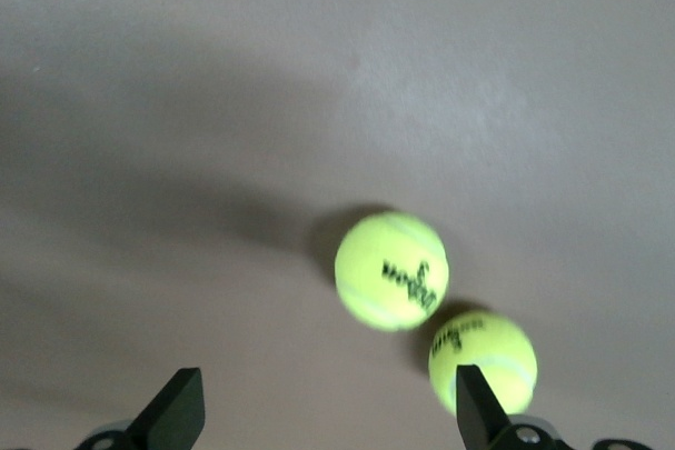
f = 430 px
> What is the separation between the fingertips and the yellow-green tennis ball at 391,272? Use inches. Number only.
3.0
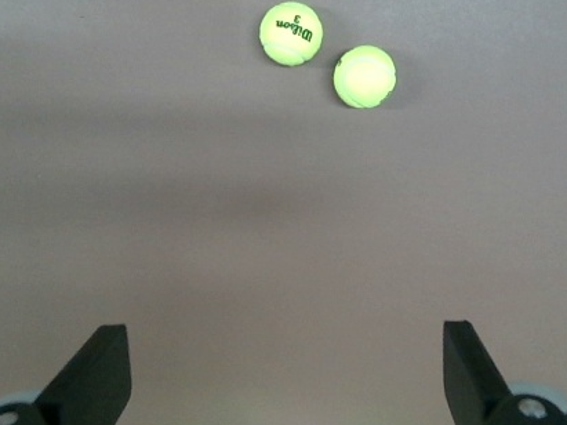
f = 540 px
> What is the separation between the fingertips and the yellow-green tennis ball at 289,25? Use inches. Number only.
16.9
